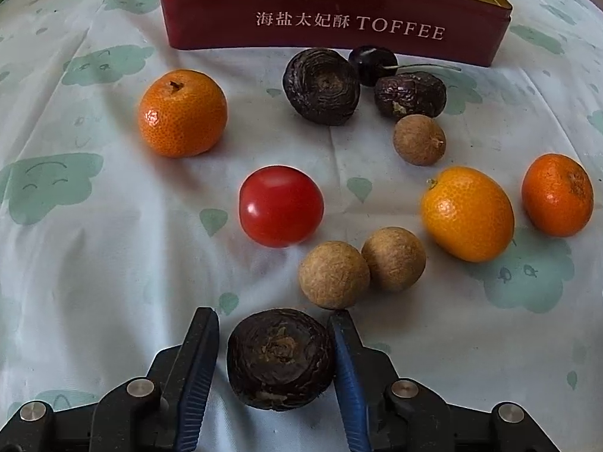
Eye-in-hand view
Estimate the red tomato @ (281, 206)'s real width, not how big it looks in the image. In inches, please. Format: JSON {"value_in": 1.2}
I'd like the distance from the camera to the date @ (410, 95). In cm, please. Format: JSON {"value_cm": 15.7}
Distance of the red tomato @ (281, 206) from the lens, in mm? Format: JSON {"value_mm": 126}
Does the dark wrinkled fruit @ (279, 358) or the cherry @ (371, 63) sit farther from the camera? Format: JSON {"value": "cherry"}
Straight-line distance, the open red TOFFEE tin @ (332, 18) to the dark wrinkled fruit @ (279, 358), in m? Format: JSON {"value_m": 0.188}
